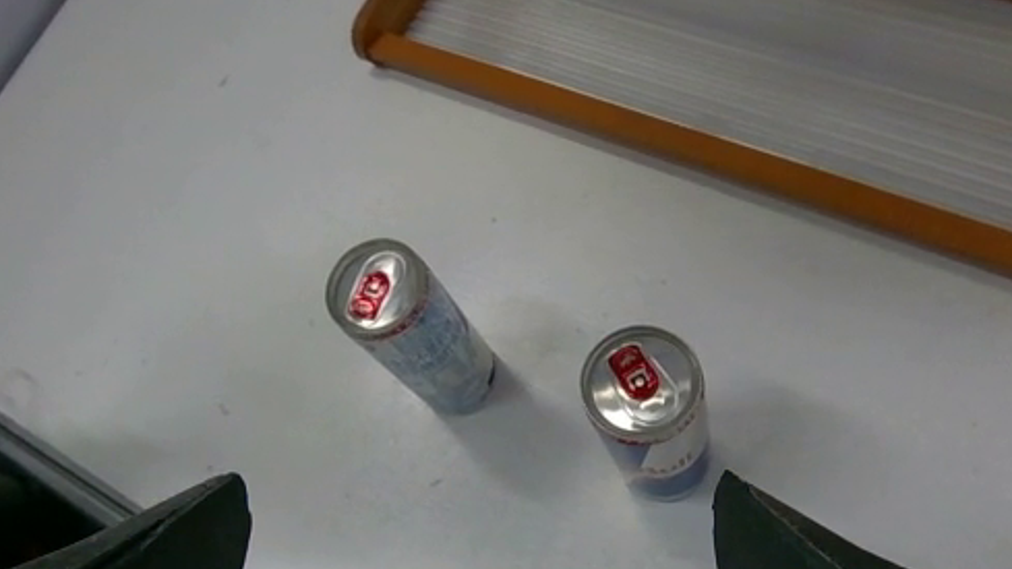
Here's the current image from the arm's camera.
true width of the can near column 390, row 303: 0.047 meters
